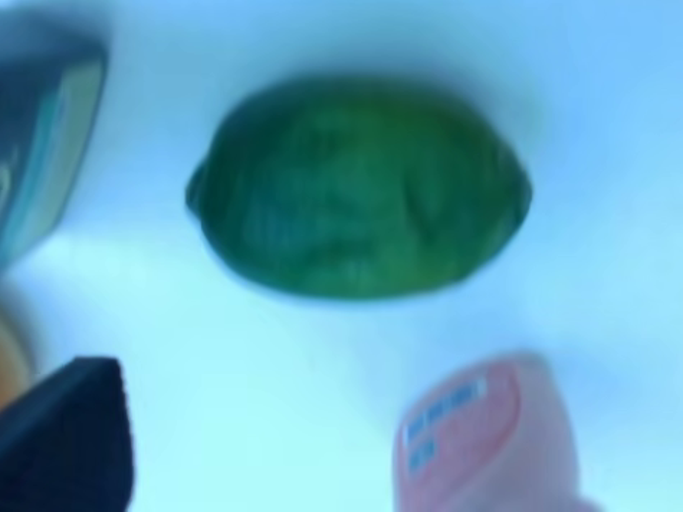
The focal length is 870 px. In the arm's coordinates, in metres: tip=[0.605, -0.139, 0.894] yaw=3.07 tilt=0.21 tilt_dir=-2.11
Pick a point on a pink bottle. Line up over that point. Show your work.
Pink bottle: pixel (483, 446)
Where the gripper would land: (398, 221)
Gap right in the picture ≈ 0.025 m
Gap up in the picture ≈ -0.068 m
Picture right, in the arm's axes = (cos(yaw), sin(yaw)) = (cos(3.07), sin(3.07)) = (-0.997, 0.072)
Picture up, in the arm's axes = (-sin(yaw), cos(yaw)) = (-0.072, -0.997)
Move = gap right * picture right + gap up * picture up = 0.025 * (-0.997, 0.072) + (-0.068) * (-0.072, -0.997) = (-0.020, 0.070) m
Target = tip + move = (0.605, -0.139) + (-0.020, 0.070) = (0.585, -0.069) m
Length of the move = sqrt((-0.020)^2 + 0.070^2) = 0.073 m
Lined up to begin with (within 0.02 m)? 0.073 >= 0.02, so no
